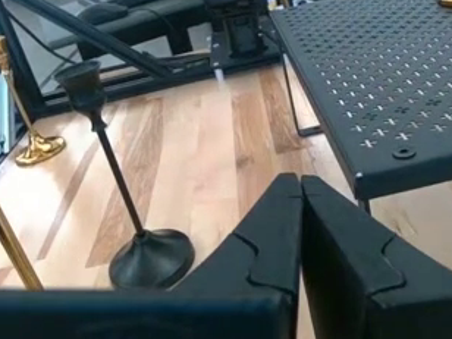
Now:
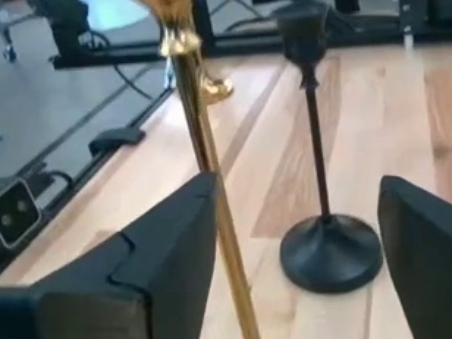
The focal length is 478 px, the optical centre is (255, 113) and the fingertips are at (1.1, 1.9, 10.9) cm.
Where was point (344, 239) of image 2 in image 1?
[160, 247]
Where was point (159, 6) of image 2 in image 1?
out of view
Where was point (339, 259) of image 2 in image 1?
[159, 264]
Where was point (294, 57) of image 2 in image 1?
[80, 108]
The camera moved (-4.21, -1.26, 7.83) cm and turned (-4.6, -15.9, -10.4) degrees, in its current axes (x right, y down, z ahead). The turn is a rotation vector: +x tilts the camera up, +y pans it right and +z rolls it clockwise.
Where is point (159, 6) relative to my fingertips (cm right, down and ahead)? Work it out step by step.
In image 1: out of view, so can't triangulate
Depth ≈ 11.3 cm
Right of the camera = (x − centre x) × depth ÷ focal length = (159 − 255) × 11.3 ÷ 478 = -2.3 cm
Down from the camera = (y − centre y) × depth ÷ focal length = (6 − 113) × 11.3 ÷ 478 = -2.5 cm
Offset = (right, down, depth) − fingertips = (-2.3, -2.5, 11.3) − (1.1, 1.9, 10.9) = (-3.4, -4.4, 0.4) cm
Would the fingertips close on that exact spot? no
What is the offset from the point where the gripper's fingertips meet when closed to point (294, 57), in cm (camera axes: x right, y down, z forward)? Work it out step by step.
In image 1: (80, 108)
Lens distortion: small
With the camera's turn undone = (80, 108) rotated by (4.6, 15.9, 10.4) degrees = (226, 53)
Parallax in x = 226 − 294 = -68 px
Pixels from centre = 226 − 255 = -29 px
Depth = (focal length × move right − pixels from centre × move ahead) ÷ parallax = (478 × (-4.21) − (-29) × 7.83) ÷ (-68) = (-2012.38 − (-227.07)) ÷ (-68) = -1785.31 ÷ (-68) = 26.3 cm
Right of the camera = (x − centre x) × depth ÷ focal length = (294 − 255) × 26.3 ÷ 478 = 2.1 cm
Down from the camera = (y − centre y) × depth ÷ focal length = (57 − 113) × 26.3 ÷ 478 = -3.1 cm
Offset = (right, down, depth) − fingertips = (2.1, -3.1, 26.3) − (1.1, 1.9, 10.9) = (1.0, -5.0, 15.4) cm
Would the fingertips close on that exact spot? no
